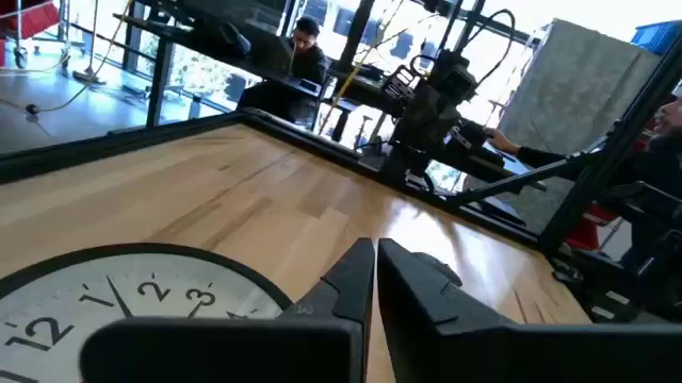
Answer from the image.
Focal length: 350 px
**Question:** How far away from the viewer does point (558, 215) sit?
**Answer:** approx. 2.1 feet

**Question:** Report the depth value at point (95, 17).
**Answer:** approx. 8.6 feet

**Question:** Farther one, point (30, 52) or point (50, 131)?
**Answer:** point (30, 52)

